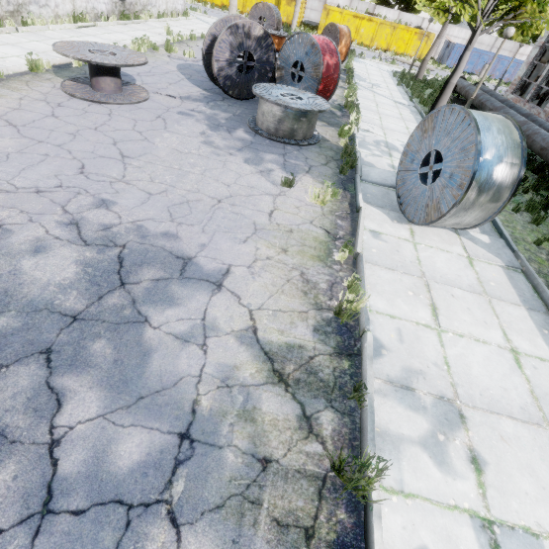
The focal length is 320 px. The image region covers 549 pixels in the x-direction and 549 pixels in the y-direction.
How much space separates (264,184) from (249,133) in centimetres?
266

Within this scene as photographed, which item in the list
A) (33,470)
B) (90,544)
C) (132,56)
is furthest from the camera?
(132,56)

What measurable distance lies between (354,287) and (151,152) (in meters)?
4.73

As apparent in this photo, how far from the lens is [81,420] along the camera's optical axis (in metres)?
2.60

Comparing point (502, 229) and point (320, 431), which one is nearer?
point (320, 431)

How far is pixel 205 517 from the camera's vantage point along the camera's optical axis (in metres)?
2.34

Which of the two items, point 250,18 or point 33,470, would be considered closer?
point 33,470

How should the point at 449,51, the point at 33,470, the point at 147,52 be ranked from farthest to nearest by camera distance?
1. the point at 449,51
2. the point at 147,52
3. the point at 33,470

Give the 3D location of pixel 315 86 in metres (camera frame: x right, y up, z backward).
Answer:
(1.23, 5.76, -9.41)

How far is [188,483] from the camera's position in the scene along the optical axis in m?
2.46

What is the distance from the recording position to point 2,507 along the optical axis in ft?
7.07

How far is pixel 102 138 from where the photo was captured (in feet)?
20.1

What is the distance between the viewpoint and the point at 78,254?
3847mm

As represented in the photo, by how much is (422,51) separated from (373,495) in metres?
41.3

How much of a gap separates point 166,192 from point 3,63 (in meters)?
7.31

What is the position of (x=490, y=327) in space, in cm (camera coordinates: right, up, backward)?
(296, -72, -442)

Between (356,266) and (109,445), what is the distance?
3.71 metres

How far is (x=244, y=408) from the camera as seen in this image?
9.68 feet

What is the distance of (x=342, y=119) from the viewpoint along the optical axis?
1064 centimetres

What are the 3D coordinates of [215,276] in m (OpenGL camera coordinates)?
(-0.76, -0.02, -4.06)

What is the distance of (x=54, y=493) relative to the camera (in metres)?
2.26

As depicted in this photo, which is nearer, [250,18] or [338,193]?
[338,193]

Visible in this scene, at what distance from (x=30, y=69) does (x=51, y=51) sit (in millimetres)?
2485
